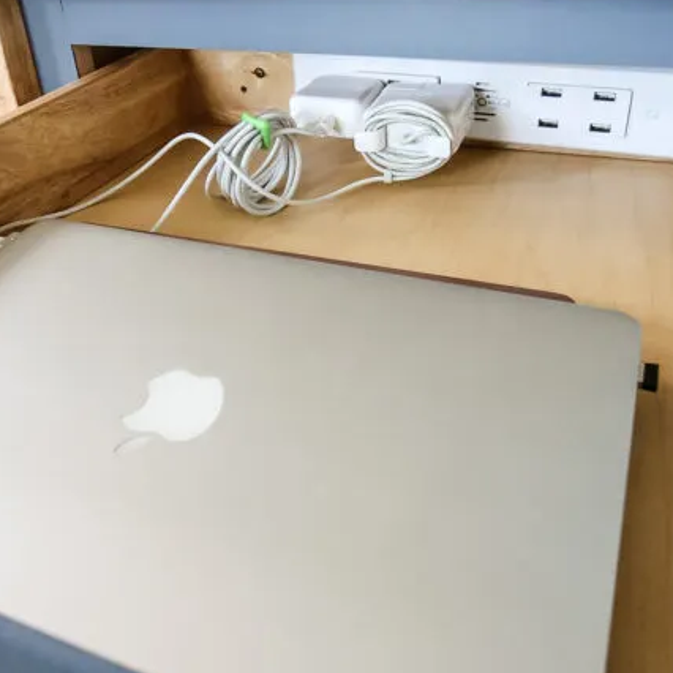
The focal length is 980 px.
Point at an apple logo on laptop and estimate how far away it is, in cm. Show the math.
Location: (176, 409)
Edges: (116, 451), (221, 384)
Size in the image = sqrt((221 - 116)**2 + (451 - 384)**2) = 125 px
True size ~ 5.2 cm
Distance = focal length * true size / size in the image = 980 * 5.2 / 125 = 40.8 cm
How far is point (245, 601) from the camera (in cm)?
33.4
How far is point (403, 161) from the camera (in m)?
0.61
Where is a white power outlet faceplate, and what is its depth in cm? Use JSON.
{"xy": [548, 101], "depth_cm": 63.6}
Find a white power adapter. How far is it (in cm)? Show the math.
Location: (334, 103)
Edges: (289, 117), (383, 89)
Size in the image = sqrt((383 - 289)**2 + (117 - 89)**2) = 98 px
True size ~ 6.3 cm
Distance = focal length * true size / size in the image = 980 * 6.3 / 98 = 63.0 cm
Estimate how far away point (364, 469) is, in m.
0.37
